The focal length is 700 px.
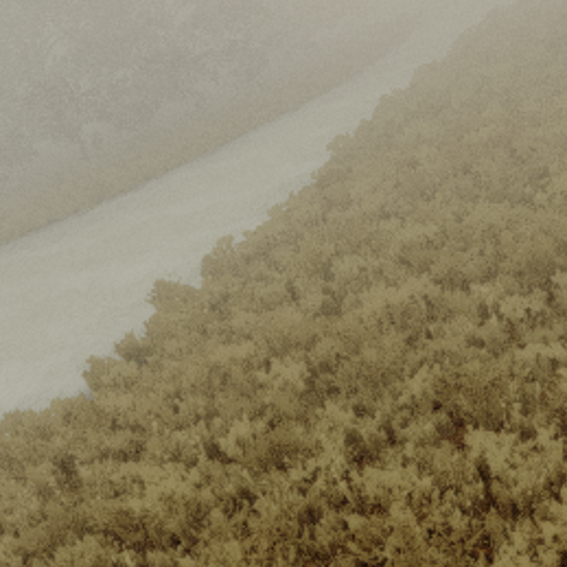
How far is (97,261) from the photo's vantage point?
19.0 metres

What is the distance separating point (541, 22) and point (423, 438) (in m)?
24.6

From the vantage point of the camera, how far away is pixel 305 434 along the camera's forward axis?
600cm

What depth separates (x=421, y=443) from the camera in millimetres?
6083

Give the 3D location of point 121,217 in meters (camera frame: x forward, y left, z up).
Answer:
(23.28, 5.44, 2.09)

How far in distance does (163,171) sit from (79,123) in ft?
26.3

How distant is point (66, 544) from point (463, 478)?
10.9 ft

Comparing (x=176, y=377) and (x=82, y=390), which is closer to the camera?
(x=176, y=377)

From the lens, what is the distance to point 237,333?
9234 millimetres

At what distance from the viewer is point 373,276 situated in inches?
374

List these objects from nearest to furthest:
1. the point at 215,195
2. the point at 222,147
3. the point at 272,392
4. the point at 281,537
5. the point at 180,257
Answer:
the point at 281,537 → the point at 272,392 → the point at 180,257 → the point at 215,195 → the point at 222,147

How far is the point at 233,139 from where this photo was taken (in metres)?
30.6

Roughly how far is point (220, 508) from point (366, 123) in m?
16.0

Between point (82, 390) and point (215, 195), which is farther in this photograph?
point (215, 195)

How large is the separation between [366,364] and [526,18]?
85.3 ft

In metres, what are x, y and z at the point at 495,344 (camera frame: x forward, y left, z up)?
(7.29, -2.13, -0.66)

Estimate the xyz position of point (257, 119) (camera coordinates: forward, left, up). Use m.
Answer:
(32.10, 1.29, 7.10)

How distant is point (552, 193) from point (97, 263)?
12.1 meters

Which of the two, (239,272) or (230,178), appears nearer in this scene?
(239,272)

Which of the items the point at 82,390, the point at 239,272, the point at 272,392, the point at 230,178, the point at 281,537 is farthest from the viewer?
the point at 230,178

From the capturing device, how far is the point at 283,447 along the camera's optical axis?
6.05 m

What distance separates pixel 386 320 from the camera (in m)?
8.06
